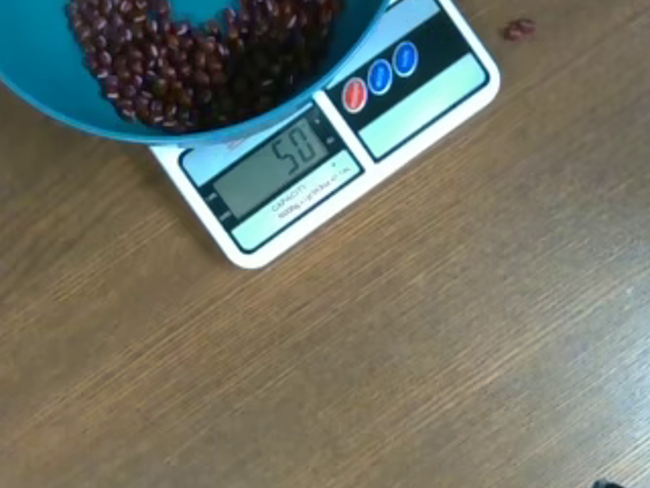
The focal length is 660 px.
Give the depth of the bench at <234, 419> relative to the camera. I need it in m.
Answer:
0.305 m
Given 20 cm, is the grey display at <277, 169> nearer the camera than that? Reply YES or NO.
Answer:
NO
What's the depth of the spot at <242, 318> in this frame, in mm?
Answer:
312 mm
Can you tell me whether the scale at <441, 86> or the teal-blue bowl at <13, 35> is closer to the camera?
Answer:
the teal-blue bowl
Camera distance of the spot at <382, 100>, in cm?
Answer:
31.1 cm
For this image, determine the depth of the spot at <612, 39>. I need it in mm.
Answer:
339 mm
